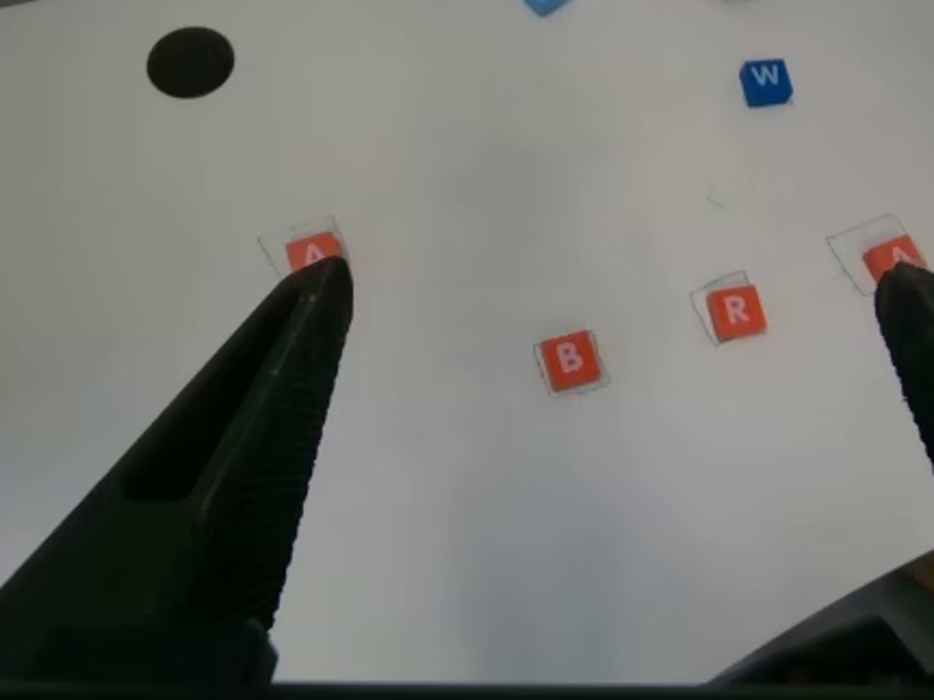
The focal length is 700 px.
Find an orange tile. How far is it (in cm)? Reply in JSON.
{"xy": [571, 352], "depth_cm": 42.7}
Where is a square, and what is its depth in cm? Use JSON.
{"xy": [768, 85], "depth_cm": 49.6}
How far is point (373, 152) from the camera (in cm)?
47.3
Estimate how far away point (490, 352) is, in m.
0.438
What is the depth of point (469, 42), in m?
0.504
